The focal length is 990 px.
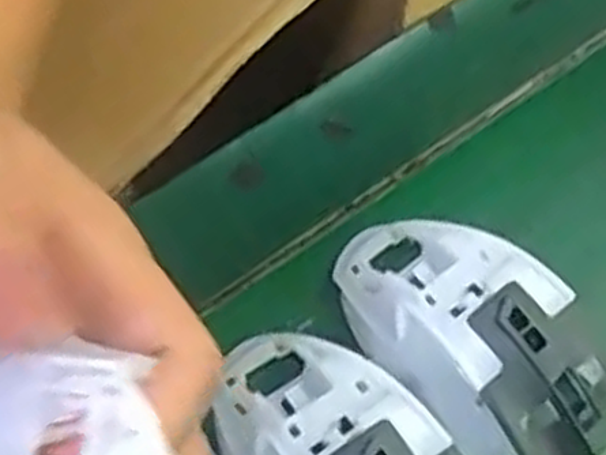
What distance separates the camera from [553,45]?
47.3 cm

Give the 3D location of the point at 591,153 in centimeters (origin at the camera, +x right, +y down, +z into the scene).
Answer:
(13.3, -3.4, 46.9)

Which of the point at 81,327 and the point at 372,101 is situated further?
the point at 372,101

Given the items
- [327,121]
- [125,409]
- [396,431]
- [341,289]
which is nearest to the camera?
[125,409]

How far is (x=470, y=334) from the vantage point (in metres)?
0.344

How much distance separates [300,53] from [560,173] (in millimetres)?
136

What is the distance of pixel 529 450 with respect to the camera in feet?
1.115

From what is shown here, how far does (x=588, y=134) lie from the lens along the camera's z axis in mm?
471

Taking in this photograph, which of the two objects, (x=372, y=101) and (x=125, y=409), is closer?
(x=125, y=409)

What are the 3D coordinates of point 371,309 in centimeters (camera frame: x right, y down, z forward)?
(2.5, 3.0, 36.2)

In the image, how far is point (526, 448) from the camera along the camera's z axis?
340 millimetres

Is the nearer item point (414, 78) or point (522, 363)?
point (522, 363)

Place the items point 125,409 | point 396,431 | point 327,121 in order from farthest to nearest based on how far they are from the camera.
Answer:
point 327,121 → point 396,431 → point 125,409

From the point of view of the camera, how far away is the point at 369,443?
315 millimetres

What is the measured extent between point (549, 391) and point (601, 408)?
0.023 metres

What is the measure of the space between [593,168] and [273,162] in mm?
156

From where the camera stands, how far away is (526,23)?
474 millimetres

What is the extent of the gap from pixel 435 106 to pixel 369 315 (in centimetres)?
11.6

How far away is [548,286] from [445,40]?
144mm

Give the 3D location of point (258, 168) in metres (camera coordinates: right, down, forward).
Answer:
(-0.019, -0.024, 0.412)

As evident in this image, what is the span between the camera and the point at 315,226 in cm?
40.7

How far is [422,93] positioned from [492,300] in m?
0.123

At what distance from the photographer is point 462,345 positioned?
0.343m
